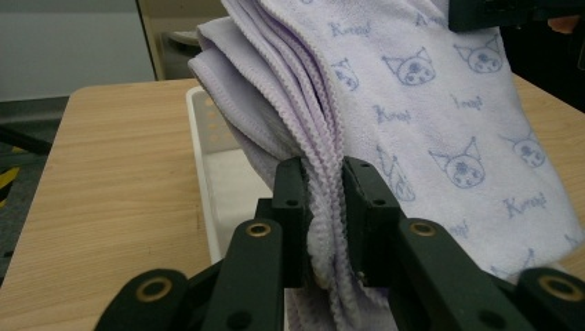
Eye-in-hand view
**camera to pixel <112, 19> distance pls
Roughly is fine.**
112 centimeters.

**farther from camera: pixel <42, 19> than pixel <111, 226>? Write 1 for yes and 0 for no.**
1

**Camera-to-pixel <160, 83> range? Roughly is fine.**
46 centimeters.

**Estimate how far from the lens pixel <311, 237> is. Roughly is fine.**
9 centimeters.

